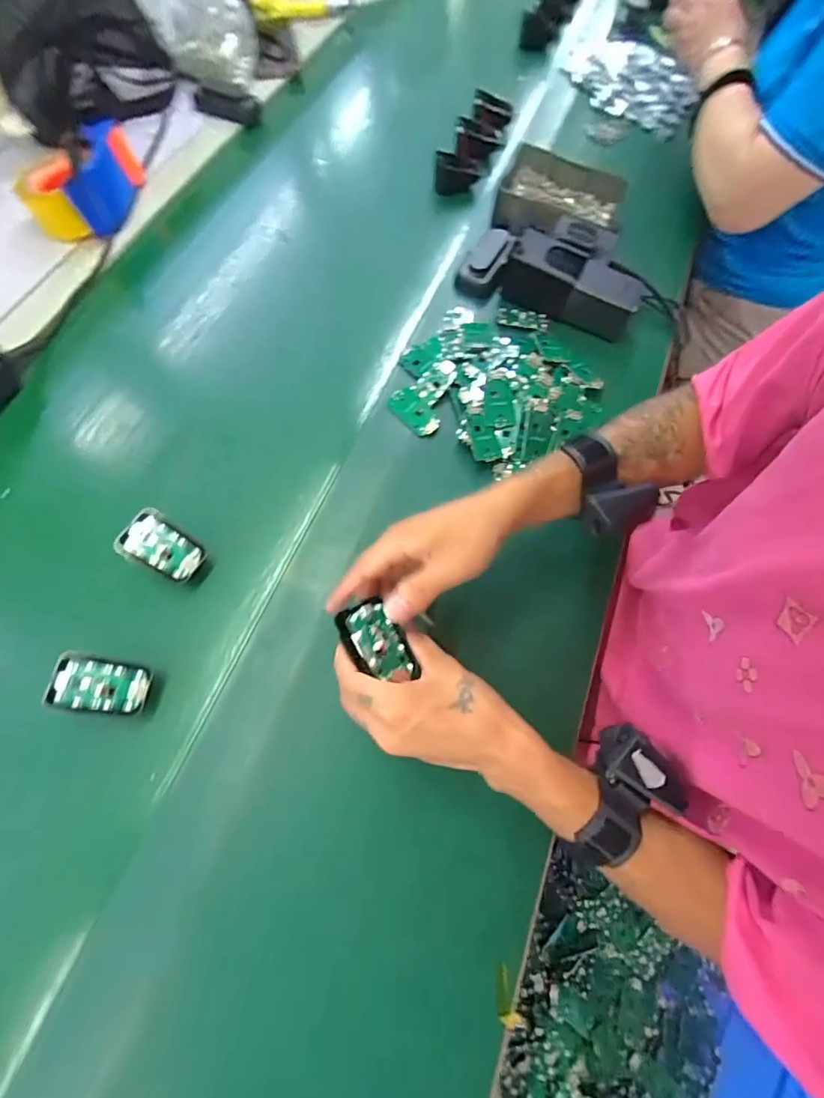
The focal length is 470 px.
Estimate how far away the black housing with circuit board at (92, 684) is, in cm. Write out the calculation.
Edges: (50, 678), (149, 697)
Actual span ≈ 8.2 cm
Span in pixels = √((149 - 50)² + (697 - 678)²) = 101 px
Depth = focal length · actual span / span in pixels = 470 · 8.2 / 101 = 38.2 cm
